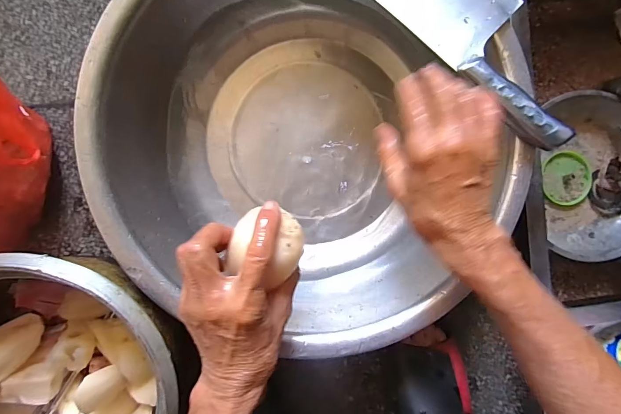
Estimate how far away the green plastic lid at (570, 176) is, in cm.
47.9
